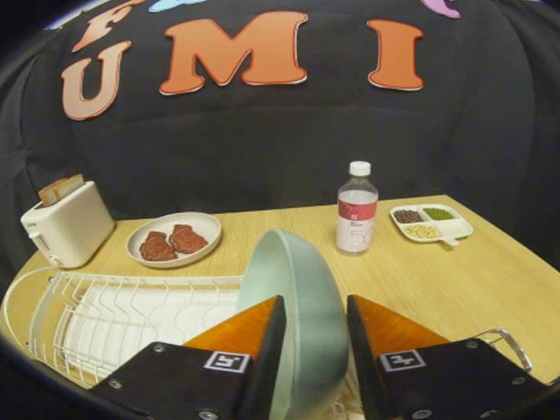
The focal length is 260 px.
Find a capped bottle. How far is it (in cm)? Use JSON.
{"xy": [356, 209], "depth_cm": 36.5}
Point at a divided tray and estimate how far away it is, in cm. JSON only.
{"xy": [431, 222], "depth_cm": 48.1}
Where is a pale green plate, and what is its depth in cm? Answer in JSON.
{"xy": [301, 310], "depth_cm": 11.1}
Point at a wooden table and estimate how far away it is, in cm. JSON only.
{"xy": [490, 286], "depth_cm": 31.1}
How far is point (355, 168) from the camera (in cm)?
35.2
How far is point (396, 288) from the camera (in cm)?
33.6
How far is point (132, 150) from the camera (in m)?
0.523
